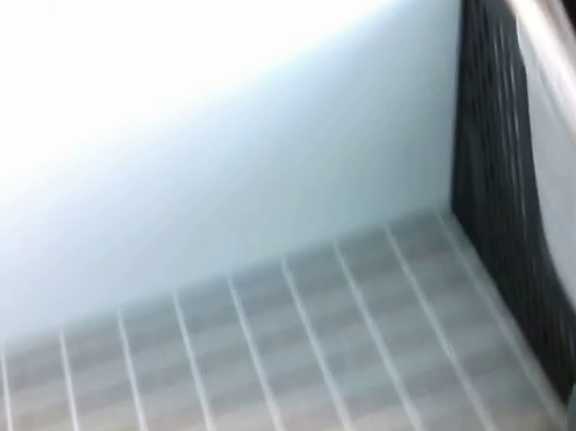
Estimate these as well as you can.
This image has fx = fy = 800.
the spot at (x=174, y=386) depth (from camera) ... 0.656 metres
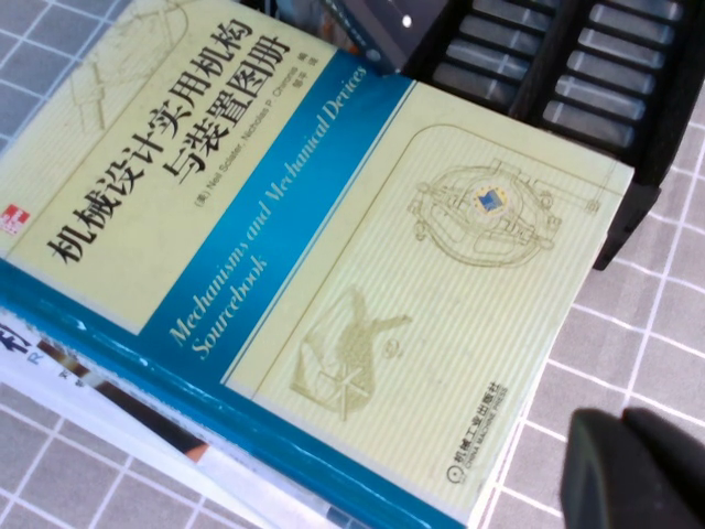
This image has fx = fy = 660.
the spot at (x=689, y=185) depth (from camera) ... 0.435 metres
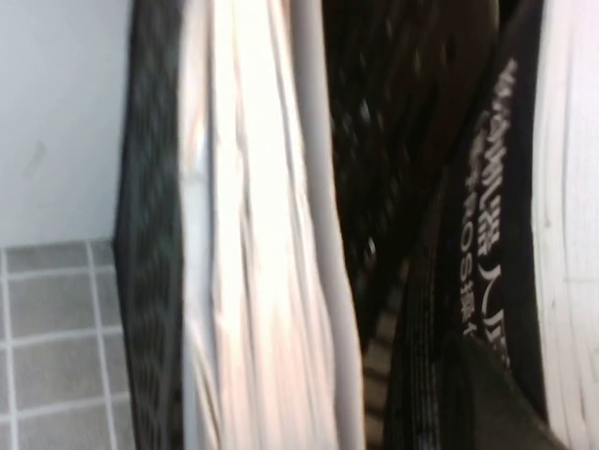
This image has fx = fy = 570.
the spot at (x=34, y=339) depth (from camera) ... 0.360 metres
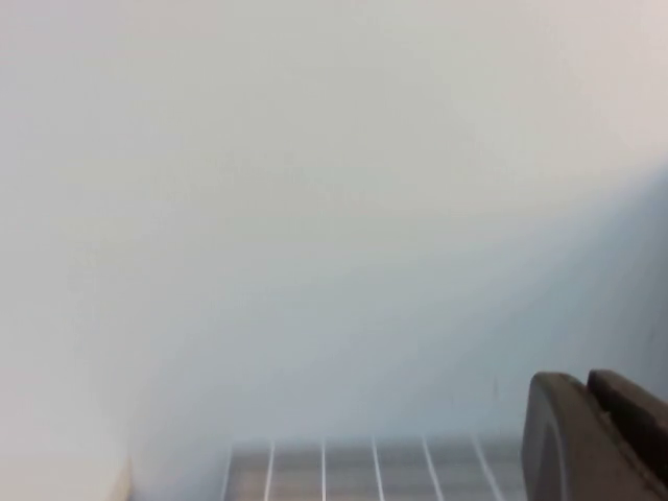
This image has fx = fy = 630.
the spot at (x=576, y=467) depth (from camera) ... 0.079 metres
